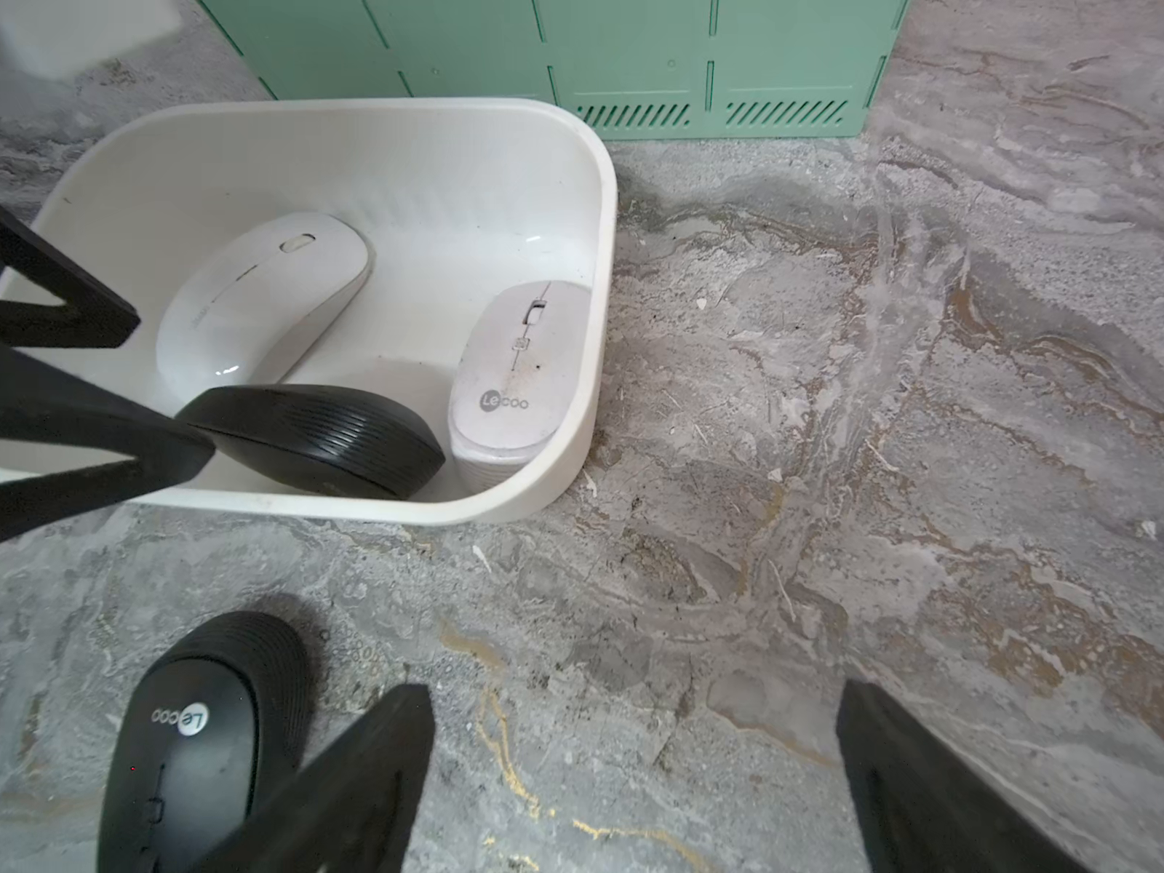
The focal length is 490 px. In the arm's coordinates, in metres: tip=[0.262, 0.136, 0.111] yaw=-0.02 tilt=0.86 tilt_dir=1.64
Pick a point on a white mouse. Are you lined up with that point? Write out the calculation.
White mouse: pixel (271, 289)
Where the gripper would land, going straight down: (668, 676)
Offset right in the picture ~ -0.183 m
Offset up in the picture ~ 0.153 m
Picture right, in the arm's axes = (cos(yaw), sin(yaw)) = (cos(-0.02), sin(-0.02)) = (1.000, -0.020)
Picture up, in the arm's axes = (-sin(yaw), cos(yaw)) = (0.020, 1.000)
Move = offset right * picture right + offset up * picture up = -0.183 * (1.000, -0.020) + 0.153 * (0.020, 1.000) = (-0.180, 0.157) m
Goal = tip + move = (0.262, 0.136) + (-0.180, 0.157) = (0.082, 0.293) m
Length of the move = sqrt((-0.180)**2 + 0.157**2) = 0.239 m
Lined up (within 0.02 m)? 0.239 >= 0.02, so no
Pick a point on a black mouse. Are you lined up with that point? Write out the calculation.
Black mouse: pixel (213, 729)
Where the gripper would land, going straight down: (668, 676)
Offset right in the picture ~ -0.159 m
Offset up in the picture ~ -0.017 m
Picture right, in the arm's axes = (cos(yaw), sin(yaw)) = (cos(-0.02), sin(-0.02)) = (1.000, -0.020)
Picture up, in the arm's axes = (-sin(yaw), cos(yaw)) = (0.020, 1.000)
Move = offset right * picture right + offset up * picture up = -0.159 * (1.000, -0.020) + (-0.017) * (0.020, 1.000) = (-0.159, -0.014) m
Goal = tip + move = (0.262, 0.136) + (-0.159, -0.014) = (0.103, 0.122) m
Length of the move = sqrt((-0.159)**2 + (-0.014)**2) = 0.160 m
Lined up (within 0.02 m)? 0.160 >= 0.02, so no
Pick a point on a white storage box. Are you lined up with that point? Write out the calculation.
White storage box: pixel (475, 189)
Where the gripper would land, going straight down: (668, 676)
Offset right in the picture ~ -0.087 m
Offset up in the picture ~ 0.196 m
Picture right, in the arm's axes = (cos(yaw), sin(yaw)) = (cos(-0.02), sin(-0.02)) = (1.000, -0.020)
Picture up, in the arm's axes = (-sin(yaw), cos(yaw)) = (0.020, 1.000)
Move = offset right * picture right + offset up * picture up = -0.087 * (1.000, -0.020) + 0.196 * (0.020, 1.000) = (-0.083, 0.198) m
Goal = tip + move = (0.262, 0.136) + (-0.083, 0.198) = (0.179, 0.334) m
Length of the move = sqrt((-0.083)**2 + 0.198**2) = 0.215 m
Lined up (within 0.02 m)? 0.215 >= 0.02, so no
